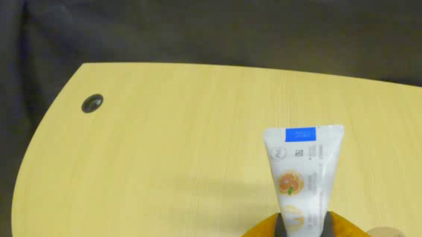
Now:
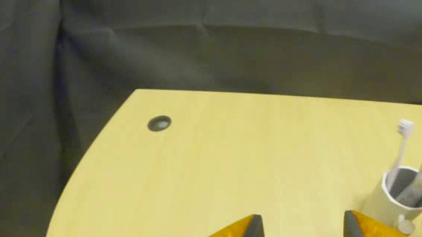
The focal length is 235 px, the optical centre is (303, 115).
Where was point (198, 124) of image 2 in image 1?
[127, 103]
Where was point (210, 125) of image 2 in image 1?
[135, 108]
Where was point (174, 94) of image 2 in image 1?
[115, 68]
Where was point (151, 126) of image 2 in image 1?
[85, 107]
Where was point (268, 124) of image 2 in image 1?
[193, 106]
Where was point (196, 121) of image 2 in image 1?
[126, 100]
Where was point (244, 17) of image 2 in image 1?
out of view
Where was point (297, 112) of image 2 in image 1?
[231, 91]
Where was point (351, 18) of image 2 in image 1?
out of view
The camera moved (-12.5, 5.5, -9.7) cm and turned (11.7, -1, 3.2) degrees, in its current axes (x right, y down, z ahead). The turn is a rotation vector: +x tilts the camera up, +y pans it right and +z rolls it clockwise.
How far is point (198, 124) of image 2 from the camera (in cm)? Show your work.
Same point in image 1: (127, 103)
Lens distortion: too large to triangulate
Depth ≈ 47.0 cm
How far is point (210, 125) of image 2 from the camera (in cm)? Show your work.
Same point in image 1: (135, 108)
Lens distortion: too large to triangulate
Depth ≈ 47.3 cm
